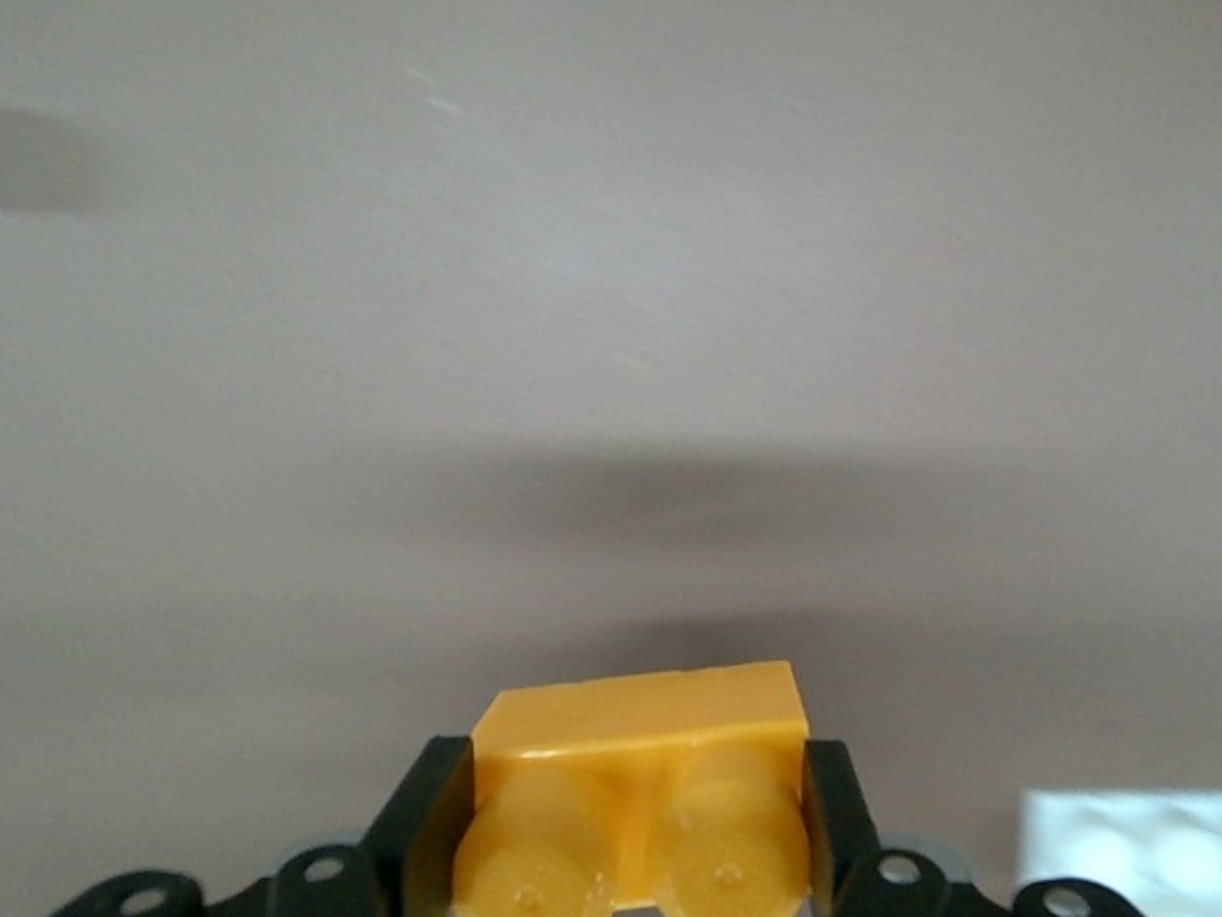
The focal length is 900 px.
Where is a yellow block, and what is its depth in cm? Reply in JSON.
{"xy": [647, 791], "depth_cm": 15.5}
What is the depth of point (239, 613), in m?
0.302
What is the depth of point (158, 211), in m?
0.289
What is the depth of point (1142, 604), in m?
0.315
